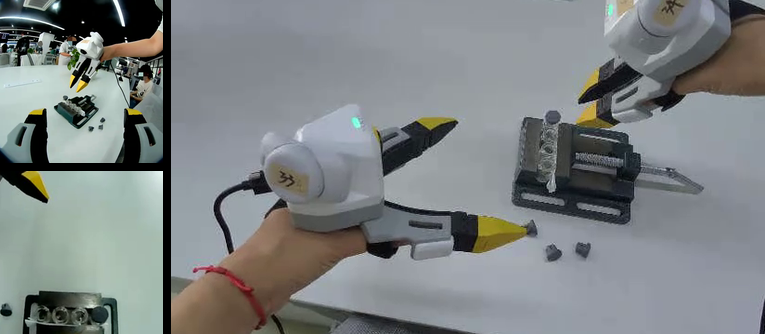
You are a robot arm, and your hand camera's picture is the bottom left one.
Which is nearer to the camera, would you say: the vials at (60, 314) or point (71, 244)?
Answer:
the vials at (60, 314)
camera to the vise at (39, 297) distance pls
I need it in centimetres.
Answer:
~18 centimetres
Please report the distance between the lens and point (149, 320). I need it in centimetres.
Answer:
~21 centimetres
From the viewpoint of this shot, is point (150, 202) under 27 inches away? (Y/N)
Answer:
Y
